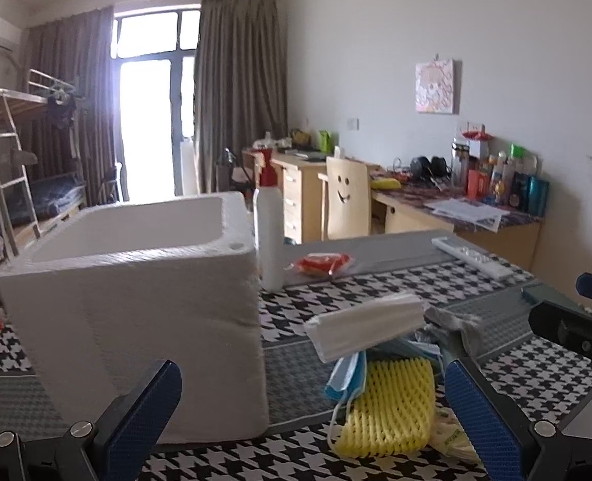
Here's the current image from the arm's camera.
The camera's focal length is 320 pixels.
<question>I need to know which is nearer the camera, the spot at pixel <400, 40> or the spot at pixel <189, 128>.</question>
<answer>Comparing how far the spot at pixel <400, 40> and the spot at pixel <189, 128> are from the camera, the nearer is the spot at pixel <400, 40>.</answer>
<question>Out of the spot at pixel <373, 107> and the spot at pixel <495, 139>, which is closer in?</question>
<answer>In this photo, of the spot at pixel <373, 107> and the spot at pixel <495, 139>, the one closer to the camera is the spot at pixel <495, 139>.</answer>
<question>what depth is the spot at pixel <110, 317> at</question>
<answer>The camera sees the spot at pixel <110, 317> at a depth of 0.16 metres.</answer>
